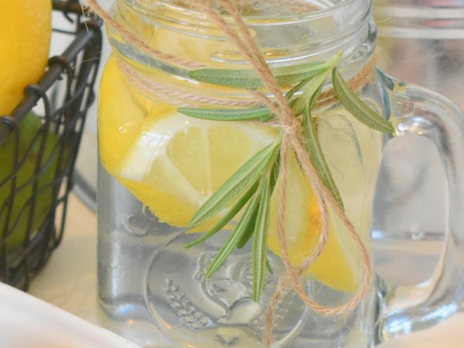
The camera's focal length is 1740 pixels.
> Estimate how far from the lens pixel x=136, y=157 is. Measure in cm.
About 48.6 cm
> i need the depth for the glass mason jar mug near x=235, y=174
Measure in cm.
About 46.0 cm
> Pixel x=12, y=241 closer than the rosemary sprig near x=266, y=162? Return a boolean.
False
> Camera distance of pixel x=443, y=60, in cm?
About 52.0 cm
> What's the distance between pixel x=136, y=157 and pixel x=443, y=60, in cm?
About 10.3 cm
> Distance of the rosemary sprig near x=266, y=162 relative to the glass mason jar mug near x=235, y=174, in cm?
About 0.9 cm
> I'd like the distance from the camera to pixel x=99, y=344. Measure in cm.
About 47.7 cm
